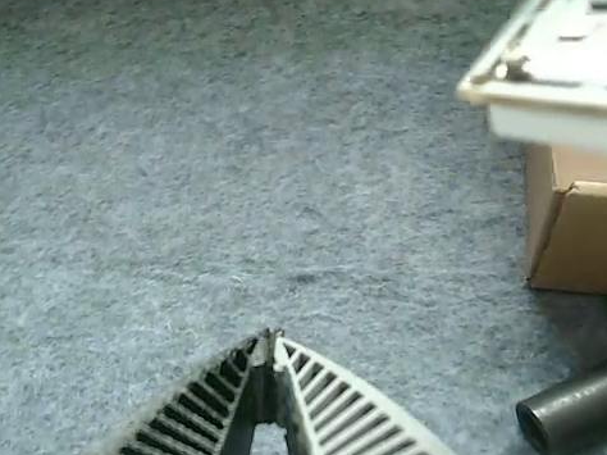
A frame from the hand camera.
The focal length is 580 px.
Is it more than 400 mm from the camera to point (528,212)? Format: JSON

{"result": false}

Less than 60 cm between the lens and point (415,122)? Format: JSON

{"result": true}

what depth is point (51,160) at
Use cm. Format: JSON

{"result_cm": 28.8}

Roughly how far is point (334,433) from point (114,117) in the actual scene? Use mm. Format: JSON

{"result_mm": 248}

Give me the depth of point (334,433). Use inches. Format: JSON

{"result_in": 3.7}

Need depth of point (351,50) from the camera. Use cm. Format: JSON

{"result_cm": 30.6}

